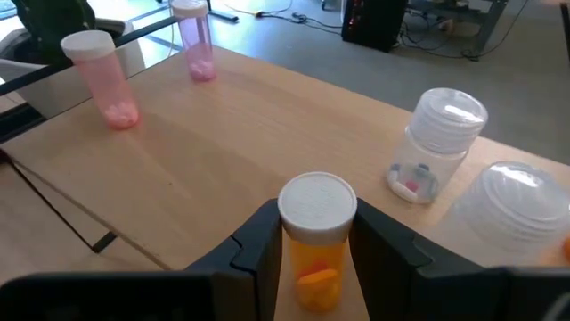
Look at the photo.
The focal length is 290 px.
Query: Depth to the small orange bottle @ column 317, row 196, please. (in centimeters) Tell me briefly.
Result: The small orange bottle @ column 317, row 196 has a depth from the camera of 9.6 cm.
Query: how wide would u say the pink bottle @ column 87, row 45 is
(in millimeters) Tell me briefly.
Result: The breadth of the pink bottle @ column 87, row 45 is about 23 mm.
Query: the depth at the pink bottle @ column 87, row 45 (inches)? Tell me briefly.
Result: The pink bottle @ column 87, row 45 has a depth from the camera of 6.6 in.
